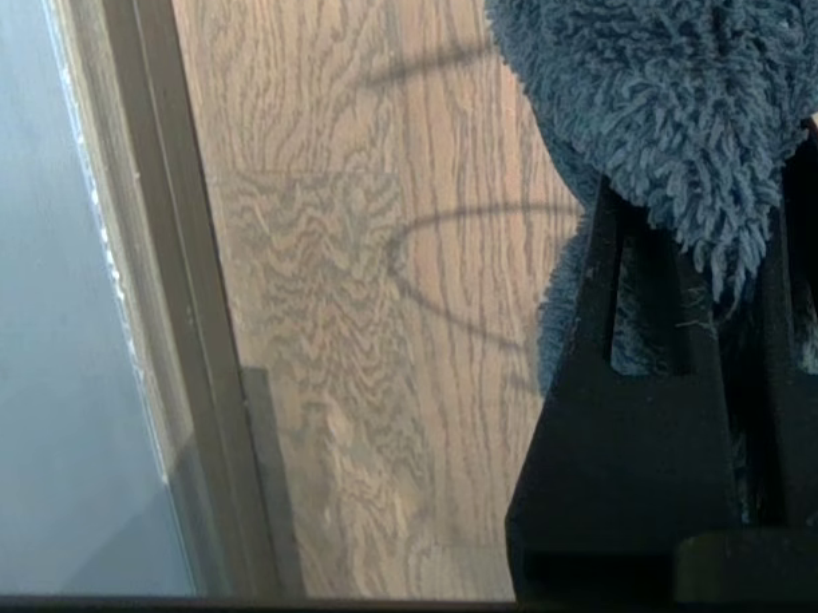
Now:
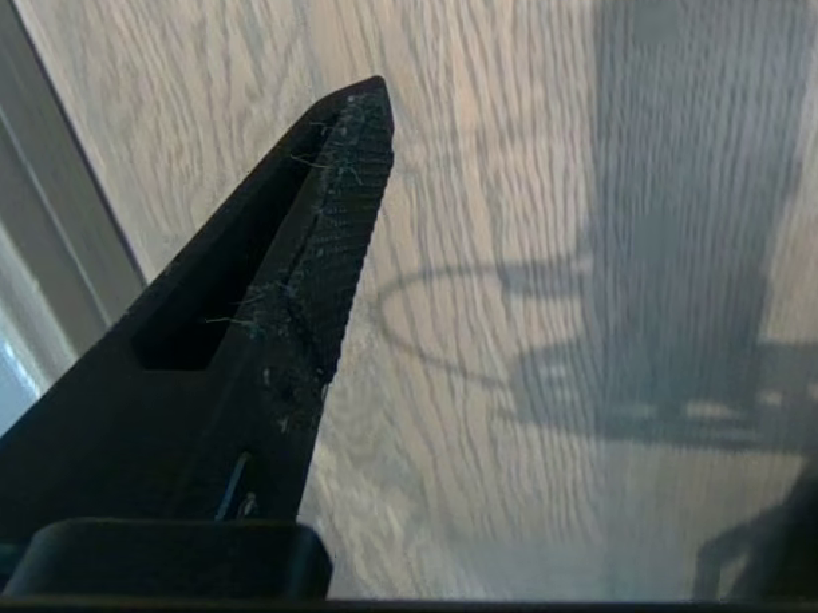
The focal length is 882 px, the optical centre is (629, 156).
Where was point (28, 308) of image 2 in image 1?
[128, 196]
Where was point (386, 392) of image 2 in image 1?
[409, 353]
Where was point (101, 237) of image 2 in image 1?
[188, 161]
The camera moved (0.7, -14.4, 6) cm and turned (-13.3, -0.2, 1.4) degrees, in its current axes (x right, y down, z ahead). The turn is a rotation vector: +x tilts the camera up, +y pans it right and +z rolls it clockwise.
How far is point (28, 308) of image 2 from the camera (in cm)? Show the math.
In image 1: (128, 196)
Lens distortion: small
With the camera's turn undone = (128, 196) rotated by (13.3, 0.2, -1.4) degrees = (123, 2)
Parallax in y = 2 - 308 = -306 px
Pixels from centre = 2 - 156 = -154 px
Depth = (focal length * move down - pixels from centre * move ahead) / parallax = (882 * (-14.4) - (-154) * 6) / (-306) = (-12700.8 - (-924)) / (-306) = -11776.8 / (-306) = 38.5 cm
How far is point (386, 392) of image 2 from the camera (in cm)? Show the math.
In image 1: (409, 353)
Lens distortion: small
With the camera's turn undone = (409, 353) rotated by (13.3, 0.2, -1.4) degrees = (420, 150)
Parallax in y = 150 - 392 = -242 px
Pixels from centre = 150 - 156 = -6 px
Depth = (focal length * move down - pixels from centre * move ahead) / parallax = (882 * (-14.4) - (-6) * 6) / (-242) = (-12700.8 - (-36)) / (-242) = -12664.8 / (-242) = 52.3 cm
